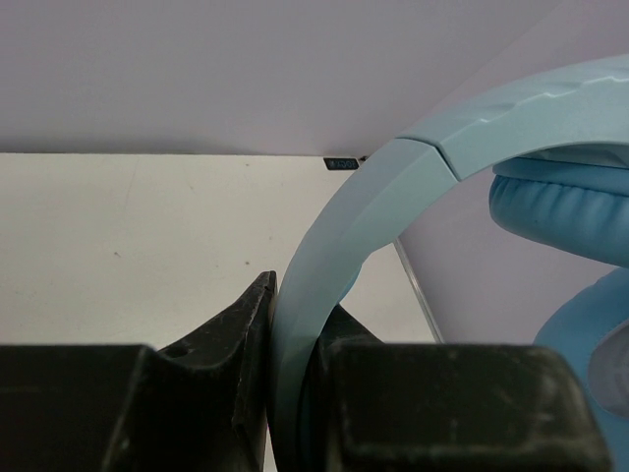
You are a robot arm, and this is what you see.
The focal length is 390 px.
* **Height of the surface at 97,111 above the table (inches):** 3
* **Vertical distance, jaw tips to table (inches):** 18
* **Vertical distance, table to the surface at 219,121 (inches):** 3
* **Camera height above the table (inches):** 23
